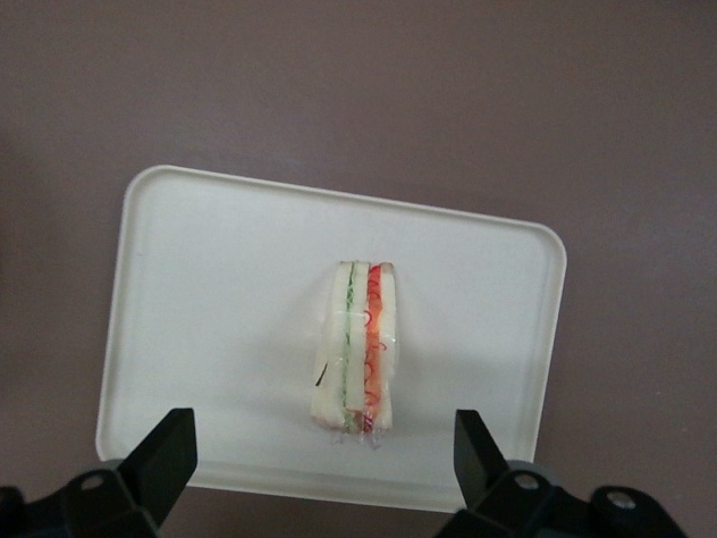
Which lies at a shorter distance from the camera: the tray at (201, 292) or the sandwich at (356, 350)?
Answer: sandwich
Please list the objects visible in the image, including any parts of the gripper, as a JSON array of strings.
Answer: ["sandwich", "white tray", "black gripper fingers", "brown surface"]
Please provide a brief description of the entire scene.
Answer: A white rectangular tray with rounded corners rests on a plain brownish surface. A sandwich with green and red layers between pieces of white bread lies on the tray. Two black gripper fingers are visible at the lower edge of the image.
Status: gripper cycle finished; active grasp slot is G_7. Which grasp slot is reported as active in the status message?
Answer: Grasp slot G_7.
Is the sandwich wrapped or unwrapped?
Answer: The sandwich appears to be wrapped in clear plastic.
